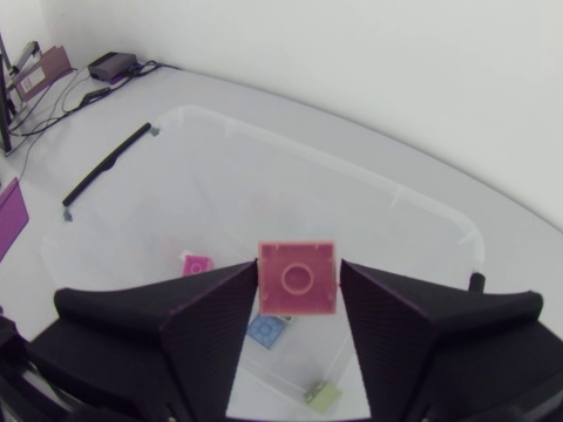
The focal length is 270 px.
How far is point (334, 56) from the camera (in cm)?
42.7
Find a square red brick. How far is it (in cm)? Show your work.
Position in the image: (296, 279)
Edges: (259, 278), (336, 278)
Size in pixels = 336 − 259 = 77 px
Real size ≈ 3.6 cm
Depth = focal length × real size ÷ size in pixels = 270 × 3.6 ÷ 77 = 12.6 cm
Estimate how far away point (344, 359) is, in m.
0.251
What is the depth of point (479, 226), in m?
0.358
